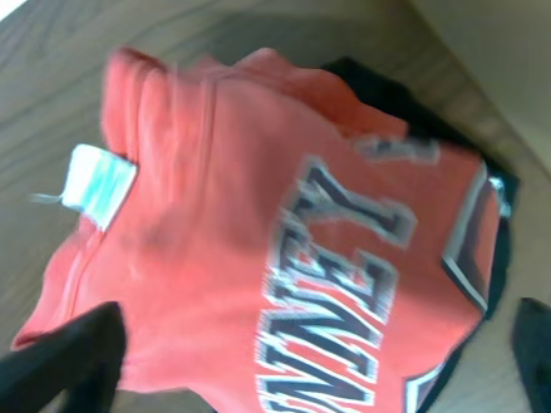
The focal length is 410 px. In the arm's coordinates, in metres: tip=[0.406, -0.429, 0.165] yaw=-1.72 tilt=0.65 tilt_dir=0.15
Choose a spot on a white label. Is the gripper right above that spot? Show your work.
White label: at (109, 175)
Going straight down, the gripper lands at: (375, 289)
Gap right in the picture ≈ -0.116 m
Gap up in the picture ≈ 0.055 m
Picture right, in the arm's axes = (cos(yaw), sin(yaw)) = (cos(-1.72), sin(-1.72)) = (-0.149, -0.989)
Picture up, in the arm's axes = (-sin(yaw), cos(yaw)) = (0.989, -0.149)
Move = gap right × picture right + gap up × picture up = -0.116 × (-0.149, -0.989) + 0.055 × (0.989, -0.149) = (0.072, 0.107) m
Goal = tip + move = (0.406, -0.429) + (0.072, 0.107) = (0.478, -0.322) m
Distance to move = √(0.072² + 0.107²) = 0.129 m
Lined up (within 0.02 m)? 0.129 ≥ 0.02, so no
